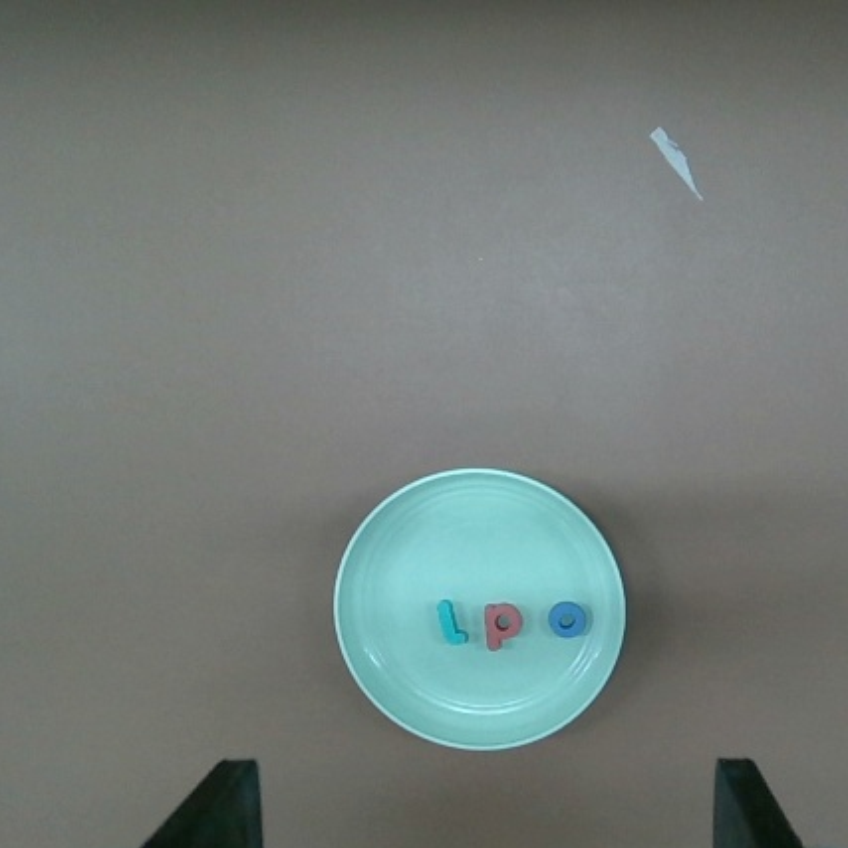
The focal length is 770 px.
### What is the lateral distance, with direction, from the gripper tips to the green plate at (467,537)?
The sideways correction needed to align the end effector with the green plate is 3.9 centimetres to the left.

### How far forward is the green plate, measured from the fingertips along where the gripper points?
To be level with the green plate, the gripper must still advance 37.0 centimetres.

